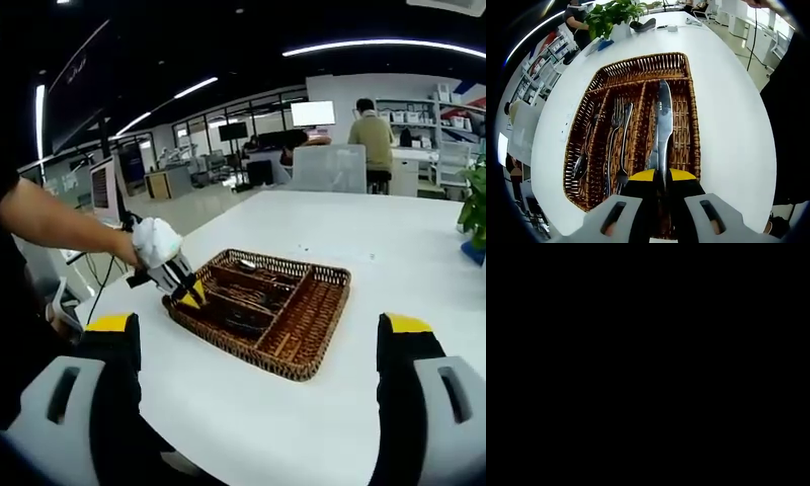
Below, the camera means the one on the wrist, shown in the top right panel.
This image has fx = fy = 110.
- Out of the table knife @ (x=664, y=121) and the point at (x=568, y=109), which one is the farther away?
- The point at (x=568, y=109)
- Find the distance between the long white table @ (x=729, y=116) and the camera.
- Roughly 7.0 in
- Depth reading at the wicker tray @ (x=694, y=137)?
- Roughly 5.0 in
- The long white table @ (x=729, y=116) is how far from the wicker tray @ (x=694, y=137)?
- Roughly 4.4 in
- In terms of depth, which comes first from the camera: the point at (x=608, y=169) or the point at (x=664, y=147)?
- The point at (x=664, y=147)
- Tell me how much more distant the point at (x=598, y=95) is than the point at (x=748, y=130).
- Roughly 2.8 in
